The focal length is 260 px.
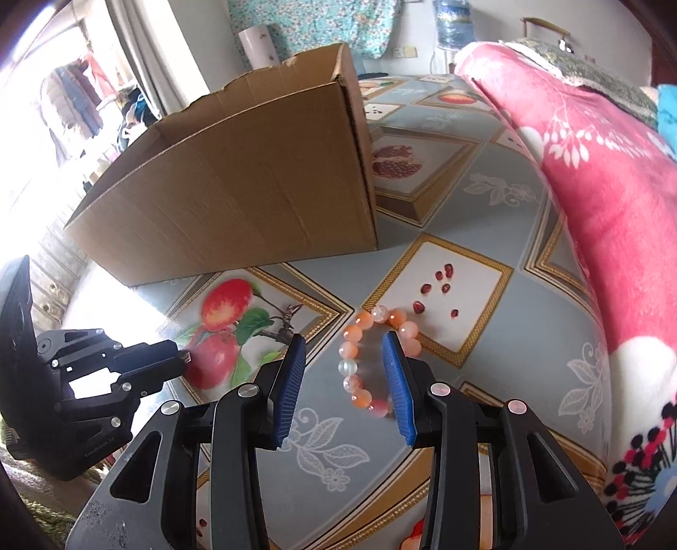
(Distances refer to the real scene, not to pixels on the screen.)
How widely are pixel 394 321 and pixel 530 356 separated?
8.3 centimetres

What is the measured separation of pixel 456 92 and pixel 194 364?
19.34 inches

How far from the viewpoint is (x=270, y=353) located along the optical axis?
0.157 metres

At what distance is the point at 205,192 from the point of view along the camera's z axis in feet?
0.427

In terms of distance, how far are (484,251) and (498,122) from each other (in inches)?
8.62

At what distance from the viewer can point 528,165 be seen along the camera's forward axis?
0.631ft

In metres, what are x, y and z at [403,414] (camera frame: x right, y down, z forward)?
(0.020, 0.047, 0.078)

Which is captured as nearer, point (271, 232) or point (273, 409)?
point (273, 409)

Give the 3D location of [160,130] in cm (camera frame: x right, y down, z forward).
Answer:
(-27.4, -21.8, 27.0)

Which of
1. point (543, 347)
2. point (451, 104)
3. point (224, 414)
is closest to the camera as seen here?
point (224, 414)

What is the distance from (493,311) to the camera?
133 millimetres

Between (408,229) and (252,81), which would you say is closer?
(408,229)

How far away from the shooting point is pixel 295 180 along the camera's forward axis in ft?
0.416

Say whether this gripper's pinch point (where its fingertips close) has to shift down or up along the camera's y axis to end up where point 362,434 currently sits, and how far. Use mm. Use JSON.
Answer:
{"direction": "down", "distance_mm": 46}

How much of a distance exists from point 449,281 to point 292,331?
0.341 feet

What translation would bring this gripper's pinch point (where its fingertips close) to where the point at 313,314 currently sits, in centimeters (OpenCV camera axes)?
(-2.1, -1.2, 3.6)

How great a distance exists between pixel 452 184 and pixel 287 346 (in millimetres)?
179

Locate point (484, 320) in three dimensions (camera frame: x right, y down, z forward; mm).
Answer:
(79, 25, 132)

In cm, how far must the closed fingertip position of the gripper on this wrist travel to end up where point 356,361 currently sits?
1.6

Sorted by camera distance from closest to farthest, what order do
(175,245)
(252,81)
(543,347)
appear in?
(543,347), (175,245), (252,81)

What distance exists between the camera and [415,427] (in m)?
0.067

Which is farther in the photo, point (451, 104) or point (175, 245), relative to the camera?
point (451, 104)

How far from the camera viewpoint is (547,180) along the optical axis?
0.711 feet

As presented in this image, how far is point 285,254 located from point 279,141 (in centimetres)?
9.0

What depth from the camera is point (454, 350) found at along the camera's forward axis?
13.0cm

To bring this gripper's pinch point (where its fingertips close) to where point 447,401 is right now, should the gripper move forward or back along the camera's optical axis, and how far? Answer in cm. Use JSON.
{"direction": "back", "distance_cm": 5.7}

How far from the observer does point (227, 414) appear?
0.211 feet
